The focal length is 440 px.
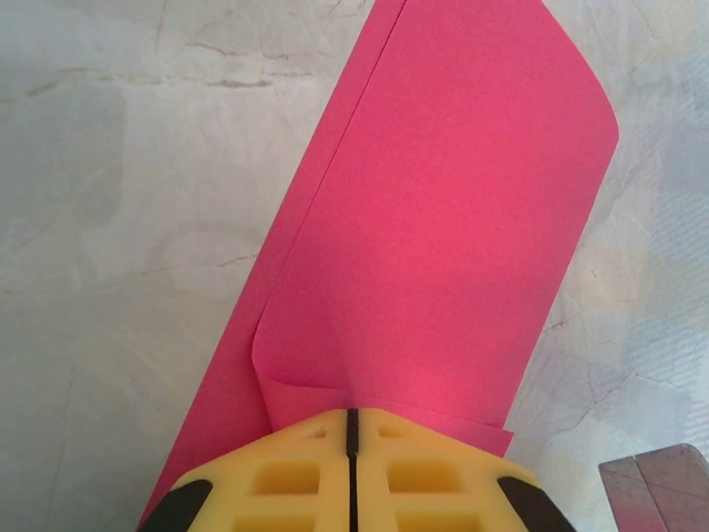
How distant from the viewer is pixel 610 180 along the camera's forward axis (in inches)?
5.76

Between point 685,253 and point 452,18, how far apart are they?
19.0 centimetres

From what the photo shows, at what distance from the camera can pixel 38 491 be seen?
6.1cm

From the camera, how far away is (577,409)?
0.168 metres

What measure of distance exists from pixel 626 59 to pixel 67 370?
169 mm

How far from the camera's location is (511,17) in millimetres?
100

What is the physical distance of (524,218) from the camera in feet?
0.385

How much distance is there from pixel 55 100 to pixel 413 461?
71mm

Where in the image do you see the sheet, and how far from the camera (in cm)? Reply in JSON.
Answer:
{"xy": [442, 222], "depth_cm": 9.9}

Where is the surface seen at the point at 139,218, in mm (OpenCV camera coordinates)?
(-30, -7, 62)

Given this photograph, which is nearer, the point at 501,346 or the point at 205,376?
the point at 205,376

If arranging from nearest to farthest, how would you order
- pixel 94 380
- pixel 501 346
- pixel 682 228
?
pixel 94 380
pixel 501 346
pixel 682 228

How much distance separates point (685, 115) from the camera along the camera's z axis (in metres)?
0.174

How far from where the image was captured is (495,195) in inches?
4.26

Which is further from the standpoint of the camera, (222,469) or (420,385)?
(420,385)

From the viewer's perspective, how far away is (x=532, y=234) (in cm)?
12.1

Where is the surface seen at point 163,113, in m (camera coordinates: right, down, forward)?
(-0.026, -0.022, 0.061)
